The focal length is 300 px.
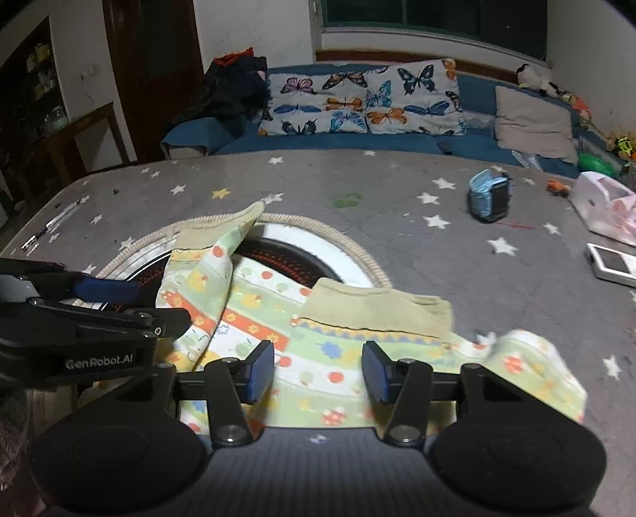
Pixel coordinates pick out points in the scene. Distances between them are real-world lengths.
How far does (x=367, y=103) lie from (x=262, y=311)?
1.658 metres

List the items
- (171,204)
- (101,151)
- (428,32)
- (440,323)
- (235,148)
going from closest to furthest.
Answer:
(440,323) < (171,204) < (235,148) < (428,32) < (101,151)

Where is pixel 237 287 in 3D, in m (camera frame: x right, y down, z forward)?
(-0.065, 0.010, 0.232)

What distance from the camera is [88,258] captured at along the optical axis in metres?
0.282

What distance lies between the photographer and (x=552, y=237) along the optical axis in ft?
0.833

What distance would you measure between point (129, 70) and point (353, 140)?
6.695ft

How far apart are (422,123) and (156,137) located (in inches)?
83.32

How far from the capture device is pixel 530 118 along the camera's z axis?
1.286 m

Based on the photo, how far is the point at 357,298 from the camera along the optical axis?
0.696 feet

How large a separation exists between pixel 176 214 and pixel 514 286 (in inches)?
14.43

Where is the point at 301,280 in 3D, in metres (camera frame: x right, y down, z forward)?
(-0.013, 0.004, 0.238)

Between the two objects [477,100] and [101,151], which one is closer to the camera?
[477,100]

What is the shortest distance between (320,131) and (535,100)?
143.0cm

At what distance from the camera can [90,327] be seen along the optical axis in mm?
100

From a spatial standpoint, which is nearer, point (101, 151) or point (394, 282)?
point (394, 282)

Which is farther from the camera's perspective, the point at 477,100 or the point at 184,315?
the point at 477,100

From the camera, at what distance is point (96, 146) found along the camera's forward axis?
2090 mm

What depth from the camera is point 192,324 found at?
0.191 metres

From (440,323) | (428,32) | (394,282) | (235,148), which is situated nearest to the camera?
(440,323)

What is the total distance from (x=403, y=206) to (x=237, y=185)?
211mm

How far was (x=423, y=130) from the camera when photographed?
1445mm

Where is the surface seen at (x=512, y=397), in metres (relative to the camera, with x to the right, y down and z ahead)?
(0.053, 0.034, 0.063)

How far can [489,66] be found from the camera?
147.9cm
